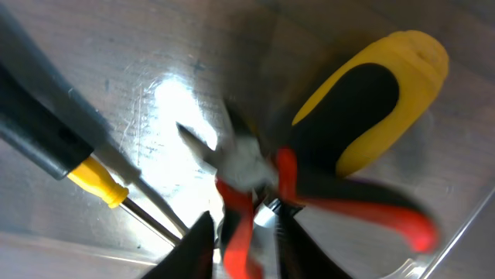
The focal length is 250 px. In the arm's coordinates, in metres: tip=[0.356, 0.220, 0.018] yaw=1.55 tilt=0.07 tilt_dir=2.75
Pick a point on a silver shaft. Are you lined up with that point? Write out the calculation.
Silver shaft: at (134, 210)
Spot straight below the gripper: (244, 223)
Gap right in the picture ≈ -0.054 m
Gap up in the picture ≈ -0.010 m (measured parallel to the ground, though from here the point appears above the landing spot)
Picture right, in the arm's axes = (cos(yaw), sin(yaw)) = (cos(1.55), sin(1.55)) = (0.021, 1.000)
Picture up, in the arm's axes = (-sin(yaw), cos(yaw)) = (-1.000, 0.021)
Move = gap right * picture right + gap up * picture up = -0.054 * (0.021, 1.000) + (-0.010) * (-1.000, 0.021) = (0.009, -0.054) m
New position = tip + move = (0.356, 0.220) + (0.009, -0.054) = (0.365, 0.166) m
Length of the move = sqrt(0.009^2 + (-0.054)^2) = 0.055 m
Lined up (within 0.02 m)? 0.055 >= 0.02, so no
